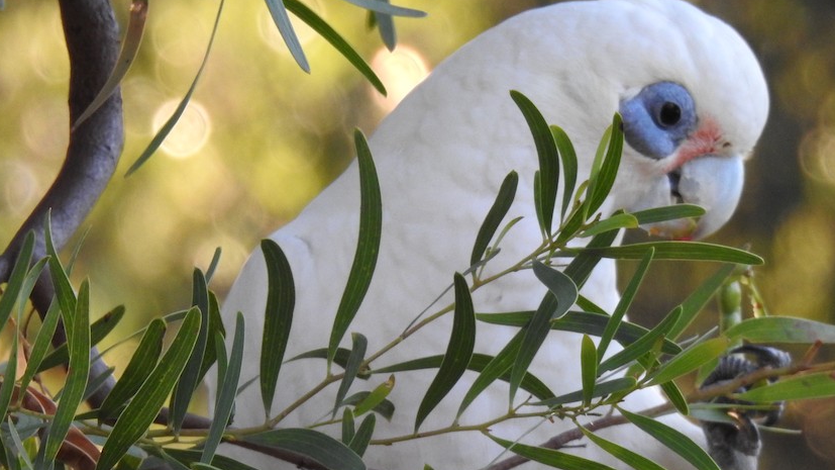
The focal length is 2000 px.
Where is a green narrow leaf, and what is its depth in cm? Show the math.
Location: (362, 244)
Opposite edges: (333, 351), (362, 134)
Apparent size = √((362 - 333)² + (351 - 134)²) = 219 px
Actual size ≈ 5.2 cm
Distance from the camera = focal length × actual size / apparent size = 2000 × 5.2 / 219 = 47.5 cm
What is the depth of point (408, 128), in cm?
70.8
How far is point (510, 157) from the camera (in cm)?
68.7
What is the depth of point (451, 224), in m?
0.673
